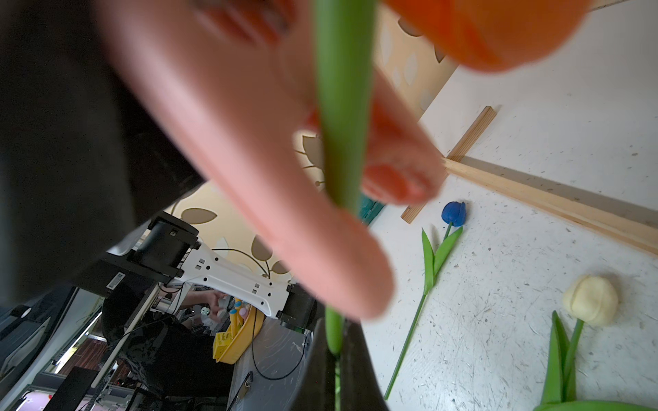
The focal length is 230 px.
Q: Which is the more distant of the spot at (231, 331) and the spot at (550, 187)?
A: The spot at (231, 331)
Q: If you measured from the camera, would the spot at (584, 98) or the spot at (247, 283) be closer?
A: The spot at (584, 98)
Q: Is the gap between the camera and the spot at (437, 235) smaller than 80 centimeters? Yes or no?
A: Yes
Q: Guess how far the spot at (118, 300) is from the lens.
A: About 73.0 centimeters
Q: What's the depth of the spot at (203, 281) in this frame?
A: About 42.6 centimeters
